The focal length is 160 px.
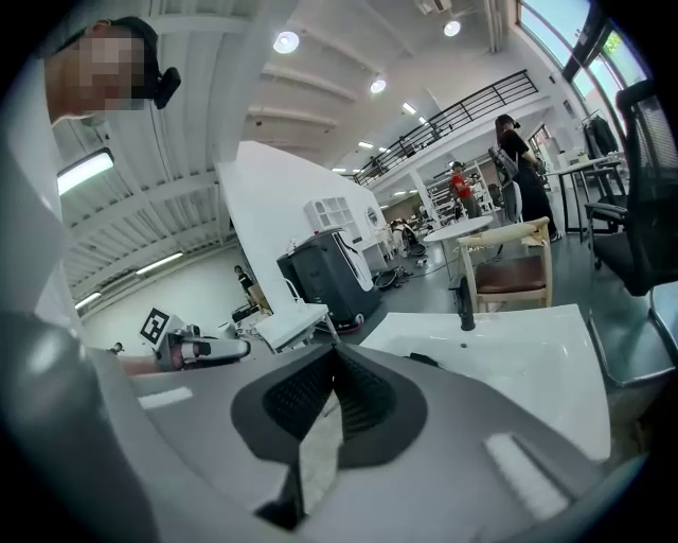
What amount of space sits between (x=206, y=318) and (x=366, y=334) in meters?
4.568

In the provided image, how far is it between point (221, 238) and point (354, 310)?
3990mm

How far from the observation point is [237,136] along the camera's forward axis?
1.272 m

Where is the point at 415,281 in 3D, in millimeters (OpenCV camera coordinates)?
(1116, 204, 2063)

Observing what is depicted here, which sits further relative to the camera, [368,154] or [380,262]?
[368,154]

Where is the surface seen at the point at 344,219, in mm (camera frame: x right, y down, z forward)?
(226, -1056, 3462)

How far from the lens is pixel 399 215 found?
653.2 cm

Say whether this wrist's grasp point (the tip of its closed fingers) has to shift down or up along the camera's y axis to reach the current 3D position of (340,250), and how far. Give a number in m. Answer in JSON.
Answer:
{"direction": "up", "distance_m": 0.224}

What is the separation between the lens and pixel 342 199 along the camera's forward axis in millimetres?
3537

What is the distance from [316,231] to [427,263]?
209.0 centimetres

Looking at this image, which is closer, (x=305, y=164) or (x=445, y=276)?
(x=445, y=276)

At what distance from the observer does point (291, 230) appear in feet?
9.167

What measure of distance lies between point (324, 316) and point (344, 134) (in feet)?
23.333

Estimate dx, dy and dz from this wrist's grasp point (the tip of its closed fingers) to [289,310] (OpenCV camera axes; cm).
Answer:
(-43.7, 37.7, 142.2)

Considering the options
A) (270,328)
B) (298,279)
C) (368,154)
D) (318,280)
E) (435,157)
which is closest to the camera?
(270,328)

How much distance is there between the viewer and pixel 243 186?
1.659 m

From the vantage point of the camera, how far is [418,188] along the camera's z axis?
16.025ft

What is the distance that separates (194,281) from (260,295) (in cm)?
282.9

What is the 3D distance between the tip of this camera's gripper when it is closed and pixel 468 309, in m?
0.492

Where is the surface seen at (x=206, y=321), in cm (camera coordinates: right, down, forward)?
(-360.2, 154.8, 366.9)

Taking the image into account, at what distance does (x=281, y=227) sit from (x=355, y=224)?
1739mm

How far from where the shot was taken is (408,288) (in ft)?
6.473

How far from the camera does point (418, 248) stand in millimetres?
3114

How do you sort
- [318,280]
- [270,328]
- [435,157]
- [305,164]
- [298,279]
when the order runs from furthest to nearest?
[435,157]
[305,164]
[298,279]
[318,280]
[270,328]

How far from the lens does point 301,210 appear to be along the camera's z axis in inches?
117.92

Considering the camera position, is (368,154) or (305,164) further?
(368,154)

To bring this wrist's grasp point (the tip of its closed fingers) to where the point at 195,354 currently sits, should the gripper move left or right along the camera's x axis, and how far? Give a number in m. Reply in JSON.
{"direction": "left", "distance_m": 0.202}
